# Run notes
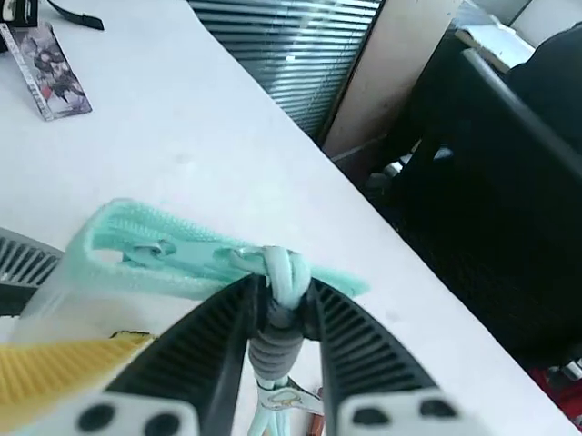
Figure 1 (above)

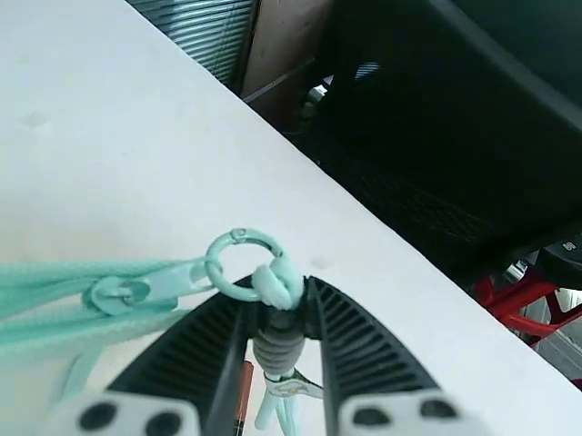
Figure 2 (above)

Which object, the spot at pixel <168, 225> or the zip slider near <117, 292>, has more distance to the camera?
I'd go with the spot at pixel <168, 225>.
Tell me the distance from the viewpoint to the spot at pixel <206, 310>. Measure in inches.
I'd estimate 4.4 in.
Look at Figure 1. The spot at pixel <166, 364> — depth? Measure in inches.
About 3.5 in.
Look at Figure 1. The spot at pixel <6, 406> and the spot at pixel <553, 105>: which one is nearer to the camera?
Closer: the spot at pixel <6, 406>
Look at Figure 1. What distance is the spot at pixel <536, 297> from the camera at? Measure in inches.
I'd estimate 25.0 in.
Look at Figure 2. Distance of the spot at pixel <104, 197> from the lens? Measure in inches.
The depth is 13.2 in.
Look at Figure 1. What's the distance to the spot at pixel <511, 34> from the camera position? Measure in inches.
Roughly 73.9 in.
